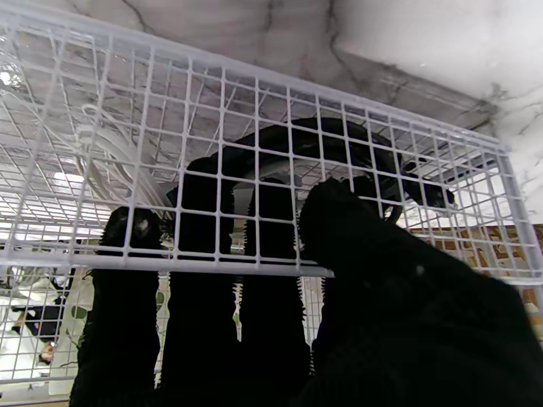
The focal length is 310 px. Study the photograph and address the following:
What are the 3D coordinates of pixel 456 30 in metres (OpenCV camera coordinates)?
(0.082, -0.076, 0.138)

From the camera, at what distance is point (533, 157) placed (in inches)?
9.86

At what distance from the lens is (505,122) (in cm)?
20.5

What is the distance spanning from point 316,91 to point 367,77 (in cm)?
4.4

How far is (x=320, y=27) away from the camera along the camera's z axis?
0.441 ft

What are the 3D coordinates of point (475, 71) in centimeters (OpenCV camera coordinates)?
(10.5, -6.8, 16.2)

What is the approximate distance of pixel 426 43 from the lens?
144 mm

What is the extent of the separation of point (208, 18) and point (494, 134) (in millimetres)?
205

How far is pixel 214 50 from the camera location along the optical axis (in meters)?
0.143

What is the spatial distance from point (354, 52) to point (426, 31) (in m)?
0.031

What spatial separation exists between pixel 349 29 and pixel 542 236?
2.692 ft

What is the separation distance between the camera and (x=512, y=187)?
7.25 inches

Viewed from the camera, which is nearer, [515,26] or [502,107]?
[515,26]

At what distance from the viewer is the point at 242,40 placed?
13.9cm

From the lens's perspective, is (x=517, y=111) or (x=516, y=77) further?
(x=517, y=111)

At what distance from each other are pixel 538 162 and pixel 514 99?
0.113m

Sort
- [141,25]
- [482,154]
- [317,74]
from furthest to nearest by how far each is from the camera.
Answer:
[482,154], [317,74], [141,25]

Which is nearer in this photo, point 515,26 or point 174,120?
point 515,26

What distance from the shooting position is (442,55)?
0.493 ft

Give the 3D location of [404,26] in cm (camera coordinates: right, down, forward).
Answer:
(5.7, -7.7, 13.5)

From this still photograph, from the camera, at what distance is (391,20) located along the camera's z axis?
13.2cm

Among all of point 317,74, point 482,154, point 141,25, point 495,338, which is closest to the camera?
point 495,338

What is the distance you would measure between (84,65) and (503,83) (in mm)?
211
